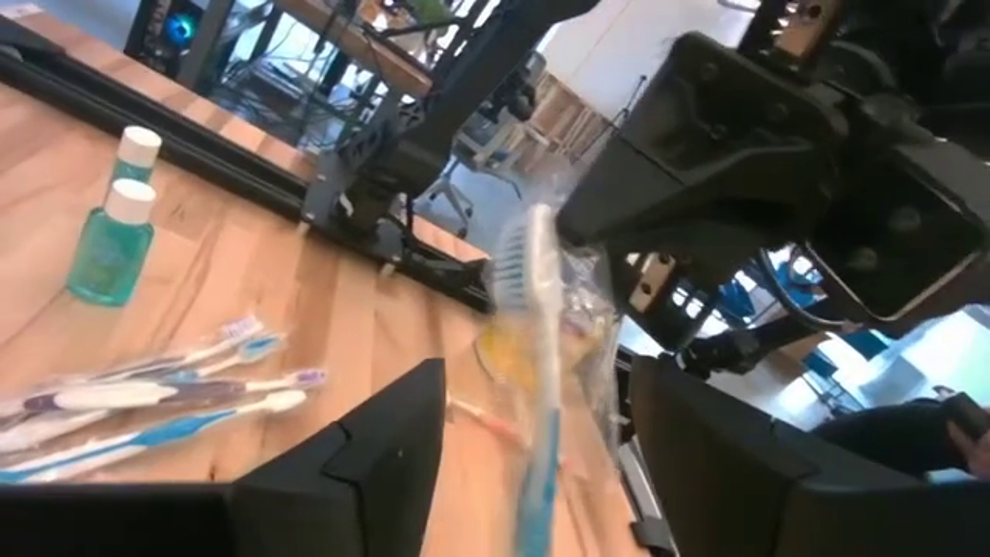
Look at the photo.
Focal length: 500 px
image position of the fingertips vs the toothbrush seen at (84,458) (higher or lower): higher
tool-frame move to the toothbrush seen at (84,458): left 23 cm; down 12 cm; forward 12 cm
